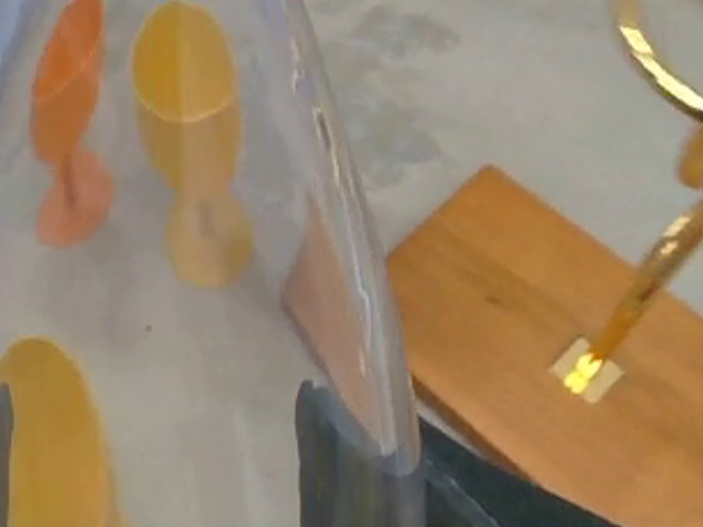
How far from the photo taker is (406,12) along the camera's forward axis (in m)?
0.62

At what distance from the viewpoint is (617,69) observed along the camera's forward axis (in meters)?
0.61

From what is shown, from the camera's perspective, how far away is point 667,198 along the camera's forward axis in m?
0.57

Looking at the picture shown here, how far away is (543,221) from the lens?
0.53 m

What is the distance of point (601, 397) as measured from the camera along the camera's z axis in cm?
48.9

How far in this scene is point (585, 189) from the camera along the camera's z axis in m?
0.57

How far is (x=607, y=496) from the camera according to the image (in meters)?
0.47

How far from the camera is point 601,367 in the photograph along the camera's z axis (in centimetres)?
48.8
